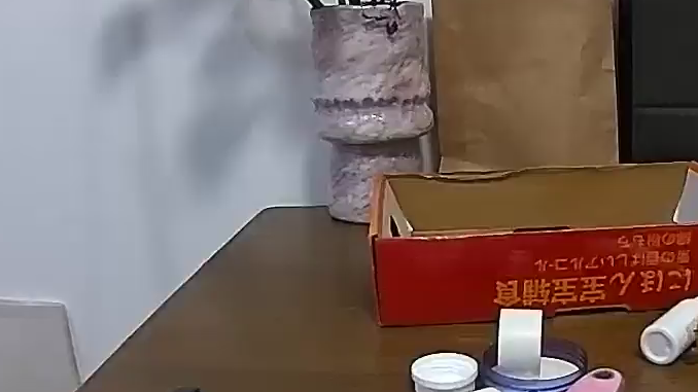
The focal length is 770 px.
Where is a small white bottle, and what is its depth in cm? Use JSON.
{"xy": [675, 326], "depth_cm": 50.0}
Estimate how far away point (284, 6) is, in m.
0.920
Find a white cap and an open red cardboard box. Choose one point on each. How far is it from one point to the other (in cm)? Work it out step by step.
White cap: pixel (445, 373), depth ≈ 46.6 cm
Open red cardboard box: pixel (572, 279), depth ≈ 57.7 cm
Offset in the image plane ≈ 10.6 cm
Depth offset = 57.7 - 46.6 = 11.1 cm
Straight-line distance = √(offset in the image plane² + depth offset²) = √(10.6² + 11.1²) = 15.3 cm
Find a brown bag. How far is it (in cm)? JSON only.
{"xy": [525, 73], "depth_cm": 85.7}
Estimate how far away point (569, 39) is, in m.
0.847
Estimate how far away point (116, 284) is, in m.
1.027
